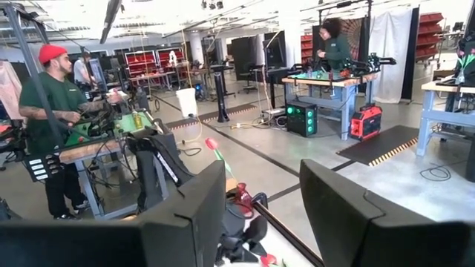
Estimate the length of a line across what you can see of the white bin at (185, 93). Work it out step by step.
Physical span ≈ 53.1 cm
Edge pixels: (185, 89), (189, 113)
Apparent span = √((189 − 185)² + (113 − 89)²) = 24 px
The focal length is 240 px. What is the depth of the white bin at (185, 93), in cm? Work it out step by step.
Depth = focal length × physical span / apparent span = 240 × 53.1 / 24 = 531.0 cm
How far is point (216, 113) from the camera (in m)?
5.559
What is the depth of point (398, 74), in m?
4.635
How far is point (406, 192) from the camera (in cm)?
219.2
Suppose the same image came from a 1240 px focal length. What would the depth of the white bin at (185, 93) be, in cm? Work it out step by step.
Depth = focal length × physical span / apparent span = 1240 × 53.1 / 24 = 2743.5 cm
